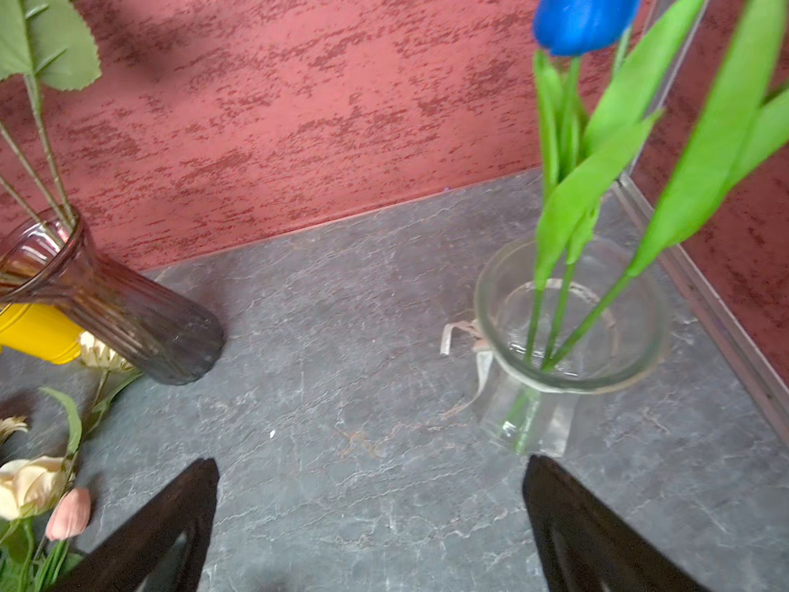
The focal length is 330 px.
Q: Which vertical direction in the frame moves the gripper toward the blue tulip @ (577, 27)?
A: up
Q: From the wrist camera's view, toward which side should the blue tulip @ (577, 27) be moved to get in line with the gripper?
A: left
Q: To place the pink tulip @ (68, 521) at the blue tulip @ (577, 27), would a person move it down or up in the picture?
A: up
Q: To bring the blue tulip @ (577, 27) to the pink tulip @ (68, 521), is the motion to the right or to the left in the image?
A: left
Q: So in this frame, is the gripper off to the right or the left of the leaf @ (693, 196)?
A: left
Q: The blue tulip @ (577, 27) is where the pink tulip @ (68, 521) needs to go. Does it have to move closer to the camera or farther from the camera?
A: closer
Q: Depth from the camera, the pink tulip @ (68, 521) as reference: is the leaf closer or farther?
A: closer
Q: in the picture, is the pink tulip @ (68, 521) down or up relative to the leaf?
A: down
